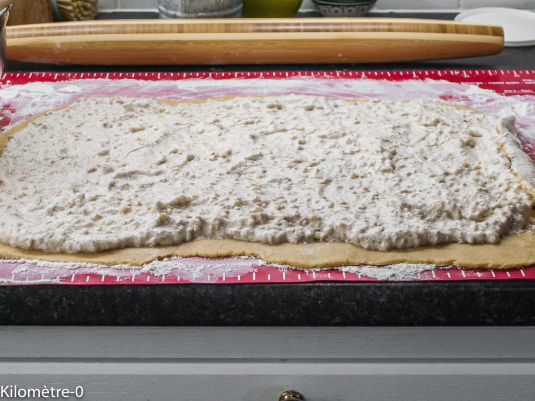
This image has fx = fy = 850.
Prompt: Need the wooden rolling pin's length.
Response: About 19.3 in

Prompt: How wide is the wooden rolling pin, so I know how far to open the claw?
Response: About 1.6 in

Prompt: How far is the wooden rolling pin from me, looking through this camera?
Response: About 33.3 in

